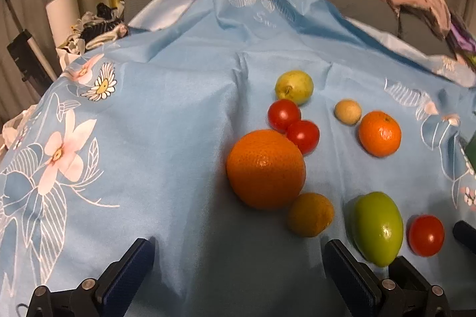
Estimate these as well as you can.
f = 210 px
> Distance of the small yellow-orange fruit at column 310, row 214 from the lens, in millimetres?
About 94 millimetres.
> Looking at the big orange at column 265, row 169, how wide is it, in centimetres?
About 3.8 centimetres.
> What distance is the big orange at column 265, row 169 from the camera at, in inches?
About 3.5 inches.
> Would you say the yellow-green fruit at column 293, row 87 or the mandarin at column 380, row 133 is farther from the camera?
The yellow-green fruit.
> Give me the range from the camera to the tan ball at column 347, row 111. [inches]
About 6.1 inches.
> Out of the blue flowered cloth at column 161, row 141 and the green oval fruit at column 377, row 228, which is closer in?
The green oval fruit.
